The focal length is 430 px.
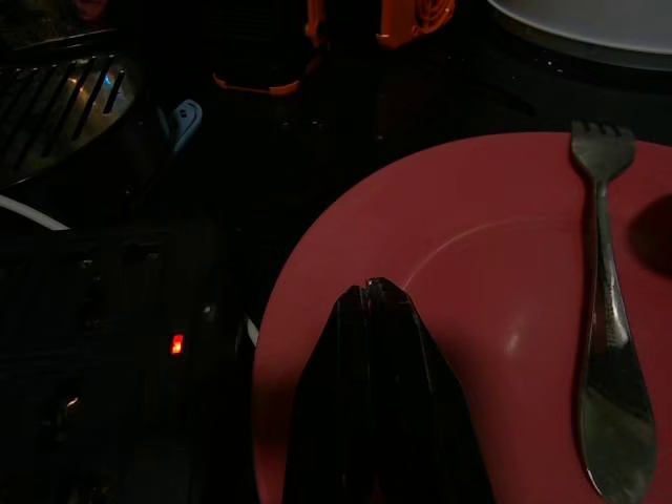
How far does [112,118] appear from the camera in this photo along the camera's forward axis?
18.4cm

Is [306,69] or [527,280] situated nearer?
[527,280]

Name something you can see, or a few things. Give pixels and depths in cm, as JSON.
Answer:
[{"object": "fork", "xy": [608, 348], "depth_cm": 12.8}]

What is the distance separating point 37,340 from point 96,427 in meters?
0.034

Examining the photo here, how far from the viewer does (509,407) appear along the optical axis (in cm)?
12.4

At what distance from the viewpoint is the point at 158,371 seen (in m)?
0.114

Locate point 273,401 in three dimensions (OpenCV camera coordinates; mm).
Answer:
(-18, 41, 114)

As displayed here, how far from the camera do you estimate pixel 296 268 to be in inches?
5.56

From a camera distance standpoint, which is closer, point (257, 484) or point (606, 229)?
point (257, 484)

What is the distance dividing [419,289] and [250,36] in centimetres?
17.7

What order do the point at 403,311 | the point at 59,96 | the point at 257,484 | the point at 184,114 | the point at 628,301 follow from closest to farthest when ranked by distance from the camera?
the point at 403,311 → the point at 257,484 → the point at 628,301 → the point at 59,96 → the point at 184,114

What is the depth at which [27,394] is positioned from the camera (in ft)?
0.361

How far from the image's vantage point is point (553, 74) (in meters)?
0.272

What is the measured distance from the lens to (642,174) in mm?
166

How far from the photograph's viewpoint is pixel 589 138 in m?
0.174

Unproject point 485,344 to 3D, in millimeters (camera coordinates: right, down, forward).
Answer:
(47, 31, 138)

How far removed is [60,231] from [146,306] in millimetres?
49

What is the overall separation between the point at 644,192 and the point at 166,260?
17.7 cm
